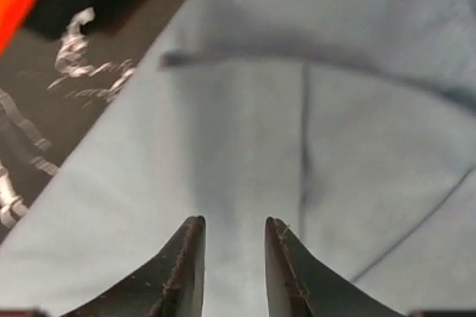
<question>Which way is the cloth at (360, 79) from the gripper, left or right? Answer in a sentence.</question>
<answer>Aligning the TCP with the cloth at (360, 79) requires a shift to the right.</answer>
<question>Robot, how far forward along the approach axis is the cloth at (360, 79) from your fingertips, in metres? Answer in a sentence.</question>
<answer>In the gripper's forward direction, the gap from the tips to the cloth at (360, 79) measures 0.059 m.</answer>
